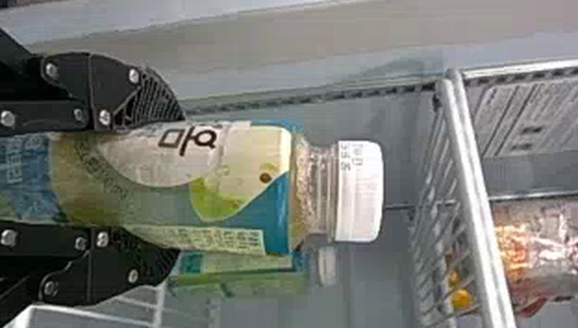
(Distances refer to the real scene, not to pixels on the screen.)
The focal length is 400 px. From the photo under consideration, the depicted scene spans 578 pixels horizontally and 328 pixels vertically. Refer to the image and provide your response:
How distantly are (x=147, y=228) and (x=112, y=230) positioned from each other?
0.039ft

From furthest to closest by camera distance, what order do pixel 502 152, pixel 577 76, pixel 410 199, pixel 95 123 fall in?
pixel 410 199, pixel 502 152, pixel 577 76, pixel 95 123

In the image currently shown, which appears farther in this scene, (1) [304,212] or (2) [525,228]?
(2) [525,228]

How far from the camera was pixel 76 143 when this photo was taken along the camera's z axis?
153mm

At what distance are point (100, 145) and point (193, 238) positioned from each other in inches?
1.88

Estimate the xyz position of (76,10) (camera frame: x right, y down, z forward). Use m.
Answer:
(-0.149, -0.109, 0.294)

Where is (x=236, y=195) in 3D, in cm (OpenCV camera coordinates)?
(-1.8, 1.1, 14.3)

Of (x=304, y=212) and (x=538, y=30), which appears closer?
(x=304, y=212)

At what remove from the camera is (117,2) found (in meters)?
0.290

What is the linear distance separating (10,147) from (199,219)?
0.079m

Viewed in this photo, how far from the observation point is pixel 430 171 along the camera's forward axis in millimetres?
387

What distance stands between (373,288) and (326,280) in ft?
0.618

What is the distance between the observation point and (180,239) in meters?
0.153

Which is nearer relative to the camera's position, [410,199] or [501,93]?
[501,93]

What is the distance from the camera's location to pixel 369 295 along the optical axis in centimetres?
55.3

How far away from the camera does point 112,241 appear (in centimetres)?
14.6

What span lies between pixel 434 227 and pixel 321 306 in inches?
9.57

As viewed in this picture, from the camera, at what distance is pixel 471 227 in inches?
8.83

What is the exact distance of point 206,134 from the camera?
5.98 inches

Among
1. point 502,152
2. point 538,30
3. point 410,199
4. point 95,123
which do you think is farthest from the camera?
point 410,199

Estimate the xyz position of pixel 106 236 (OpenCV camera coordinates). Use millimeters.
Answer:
(-64, 25, 143)

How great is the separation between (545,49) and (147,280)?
0.975 ft

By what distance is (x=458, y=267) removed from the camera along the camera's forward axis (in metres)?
0.299
